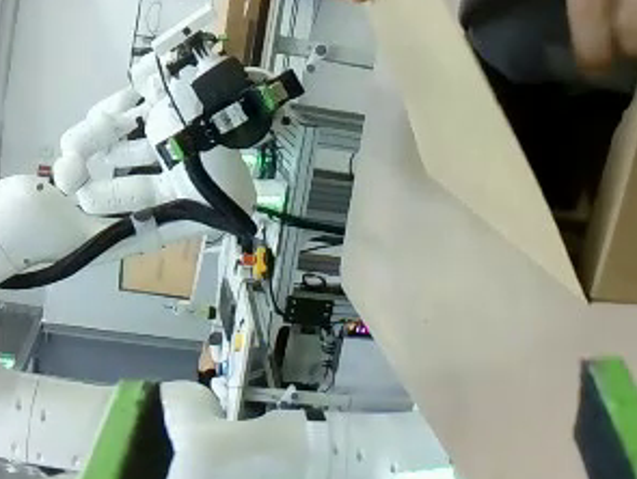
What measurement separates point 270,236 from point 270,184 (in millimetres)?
165

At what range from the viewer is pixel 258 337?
2.501 m

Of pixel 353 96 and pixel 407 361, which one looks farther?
pixel 353 96

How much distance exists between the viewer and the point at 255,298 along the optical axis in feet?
8.623

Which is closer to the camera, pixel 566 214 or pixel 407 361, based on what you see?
pixel 566 214

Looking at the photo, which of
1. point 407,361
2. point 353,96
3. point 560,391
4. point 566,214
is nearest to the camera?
point 566,214

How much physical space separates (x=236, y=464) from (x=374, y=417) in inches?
8.37

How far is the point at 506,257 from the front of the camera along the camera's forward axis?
60.9cm

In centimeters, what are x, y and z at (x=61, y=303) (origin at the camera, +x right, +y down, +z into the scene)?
(-206.2, 53.8, 605.0)

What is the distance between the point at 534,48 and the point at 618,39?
0.047 meters

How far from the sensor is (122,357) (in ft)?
19.860

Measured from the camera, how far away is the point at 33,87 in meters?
5.748

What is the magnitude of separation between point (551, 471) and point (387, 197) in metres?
0.484

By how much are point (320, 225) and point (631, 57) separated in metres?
2.093

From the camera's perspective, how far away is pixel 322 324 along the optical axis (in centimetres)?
258.2

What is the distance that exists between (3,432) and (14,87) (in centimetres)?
537.9

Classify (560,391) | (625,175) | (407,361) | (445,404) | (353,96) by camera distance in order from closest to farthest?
(625,175)
(560,391)
(445,404)
(407,361)
(353,96)

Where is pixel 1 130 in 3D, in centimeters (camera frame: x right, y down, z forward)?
(-252.2, -82.2, 580.0)

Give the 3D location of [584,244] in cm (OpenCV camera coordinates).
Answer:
(12.7, 0.4, 36.1)

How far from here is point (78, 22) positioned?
565.8 centimetres

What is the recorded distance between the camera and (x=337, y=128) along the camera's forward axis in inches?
105.80

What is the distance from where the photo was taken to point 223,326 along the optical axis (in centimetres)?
294.1

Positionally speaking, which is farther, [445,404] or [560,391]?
[445,404]
